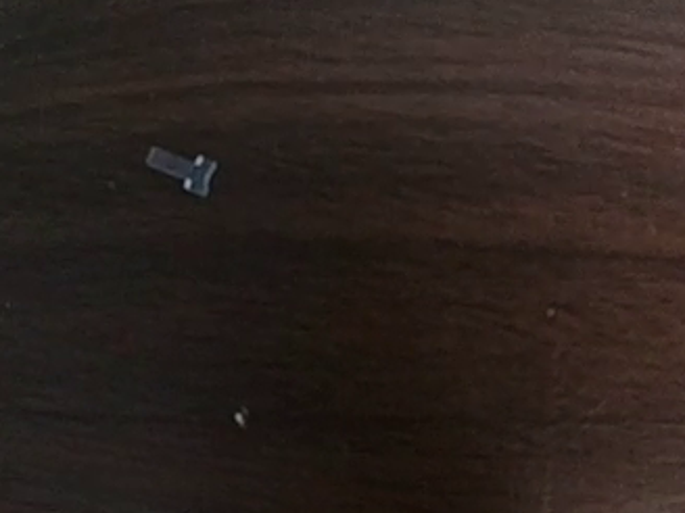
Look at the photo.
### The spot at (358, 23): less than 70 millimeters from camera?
No.

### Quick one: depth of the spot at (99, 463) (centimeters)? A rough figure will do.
12 centimeters.

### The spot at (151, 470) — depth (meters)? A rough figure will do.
0.12 meters.

